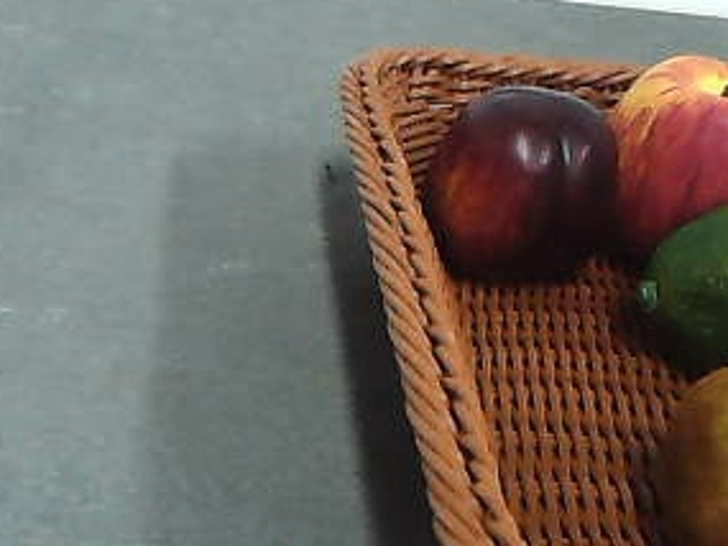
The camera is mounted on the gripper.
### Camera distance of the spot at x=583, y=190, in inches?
That's 15 in.

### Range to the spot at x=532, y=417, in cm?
35 cm or so.

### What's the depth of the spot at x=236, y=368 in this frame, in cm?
36 cm or so.

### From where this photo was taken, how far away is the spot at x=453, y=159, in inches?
It's 15 in away.

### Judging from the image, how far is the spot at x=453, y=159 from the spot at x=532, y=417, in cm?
9 cm or so.

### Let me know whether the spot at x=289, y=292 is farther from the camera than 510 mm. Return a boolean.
false

